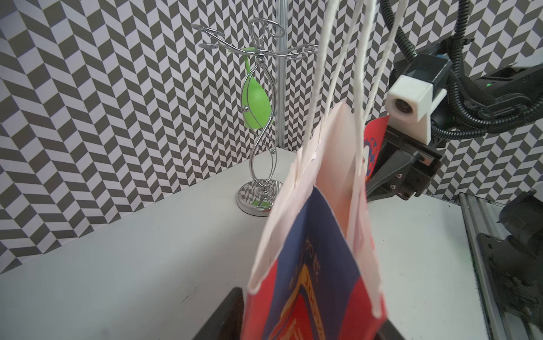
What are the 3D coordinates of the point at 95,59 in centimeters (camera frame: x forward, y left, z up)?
(35.0, 35.4, 21.2)

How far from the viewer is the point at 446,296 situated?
0.331 metres

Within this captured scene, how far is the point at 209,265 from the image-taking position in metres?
0.351

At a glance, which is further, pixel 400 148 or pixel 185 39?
pixel 185 39

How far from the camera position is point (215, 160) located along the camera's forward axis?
25.54 inches

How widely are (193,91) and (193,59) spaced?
72mm

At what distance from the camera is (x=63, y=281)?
0.313m

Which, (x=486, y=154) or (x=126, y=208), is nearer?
(x=126, y=208)

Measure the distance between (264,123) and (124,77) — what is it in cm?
30.2

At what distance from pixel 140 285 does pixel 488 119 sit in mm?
547

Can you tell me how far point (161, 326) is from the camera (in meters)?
0.269

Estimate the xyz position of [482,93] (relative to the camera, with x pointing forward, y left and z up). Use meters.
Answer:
(0.231, -0.234, 0.103)

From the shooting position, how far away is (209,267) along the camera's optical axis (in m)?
0.347

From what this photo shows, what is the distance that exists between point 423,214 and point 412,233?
100 millimetres

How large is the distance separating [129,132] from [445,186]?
0.902m

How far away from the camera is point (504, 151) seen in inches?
20.59

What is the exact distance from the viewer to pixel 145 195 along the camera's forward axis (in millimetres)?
490

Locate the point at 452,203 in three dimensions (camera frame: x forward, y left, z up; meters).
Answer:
(0.631, -0.542, -0.059)

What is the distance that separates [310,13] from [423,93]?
674 millimetres

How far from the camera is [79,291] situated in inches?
11.88

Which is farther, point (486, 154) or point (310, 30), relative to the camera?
point (310, 30)

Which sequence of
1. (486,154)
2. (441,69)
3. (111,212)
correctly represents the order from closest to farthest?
(441,69)
(111,212)
(486,154)

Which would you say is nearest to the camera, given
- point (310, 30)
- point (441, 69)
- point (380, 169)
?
point (441, 69)
